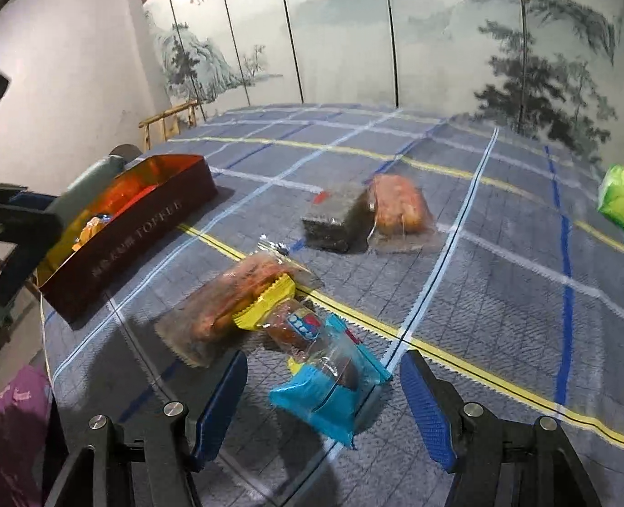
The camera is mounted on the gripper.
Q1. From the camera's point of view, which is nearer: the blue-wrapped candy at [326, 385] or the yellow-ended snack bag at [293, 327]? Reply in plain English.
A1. Of the two, the blue-wrapped candy at [326, 385] and the yellow-ended snack bag at [293, 327], the one nearest the camera is the blue-wrapped candy.

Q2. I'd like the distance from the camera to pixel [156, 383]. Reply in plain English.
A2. The depth of pixel [156, 383] is 144 mm.

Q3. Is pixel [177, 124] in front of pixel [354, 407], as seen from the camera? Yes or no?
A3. No

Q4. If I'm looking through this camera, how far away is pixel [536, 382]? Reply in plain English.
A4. Along the camera's viewing axis, pixel [536, 382] is 105 mm out.

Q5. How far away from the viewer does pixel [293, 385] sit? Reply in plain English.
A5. The distance between the lens and pixel [293, 385] is 110 mm.

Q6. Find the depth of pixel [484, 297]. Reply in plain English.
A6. The scene depth at pixel [484, 297] is 155 mm.

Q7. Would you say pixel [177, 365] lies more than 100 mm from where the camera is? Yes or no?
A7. Yes

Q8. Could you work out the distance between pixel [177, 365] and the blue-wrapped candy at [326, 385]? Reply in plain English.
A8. The distance separating pixel [177, 365] and the blue-wrapped candy at [326, 385] is roughly 103 mm.

